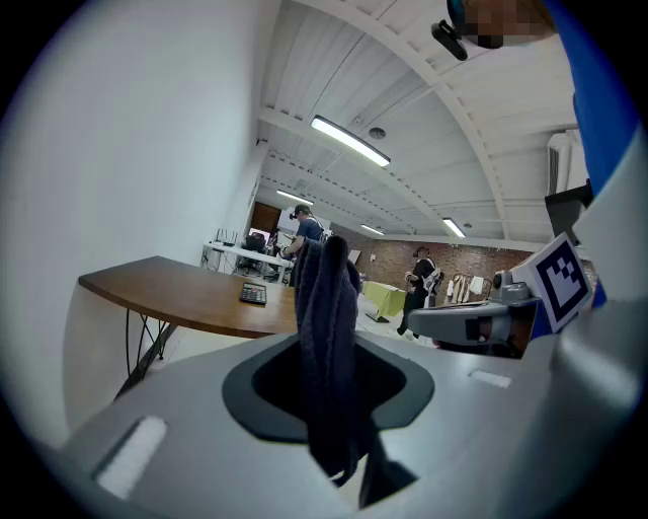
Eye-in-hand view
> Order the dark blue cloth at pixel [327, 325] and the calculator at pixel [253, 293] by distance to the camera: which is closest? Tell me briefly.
The dark blue cloth, it seems.
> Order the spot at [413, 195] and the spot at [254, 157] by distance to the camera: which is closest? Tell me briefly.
The spot at [254, 157], it seems.
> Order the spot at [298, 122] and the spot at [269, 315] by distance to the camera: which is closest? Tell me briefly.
The spot at [269, 315], it seems.
